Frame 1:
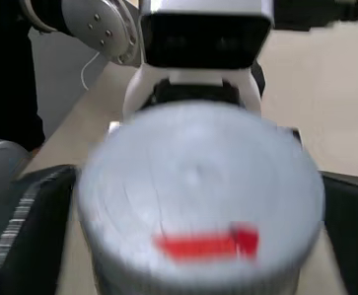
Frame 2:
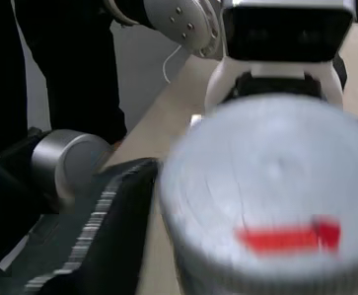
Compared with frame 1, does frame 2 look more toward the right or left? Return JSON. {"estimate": "left"}
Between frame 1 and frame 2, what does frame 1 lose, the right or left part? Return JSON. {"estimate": "left"}
